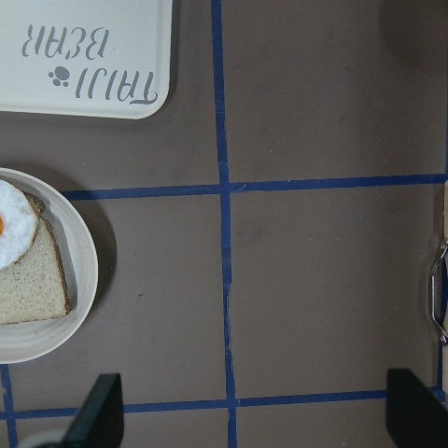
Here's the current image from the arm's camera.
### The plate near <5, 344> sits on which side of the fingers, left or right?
Left.

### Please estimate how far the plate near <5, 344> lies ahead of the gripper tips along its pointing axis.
283 millimetres.

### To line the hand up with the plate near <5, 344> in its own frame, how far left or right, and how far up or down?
237 millimetres left, 101 millimetres down.

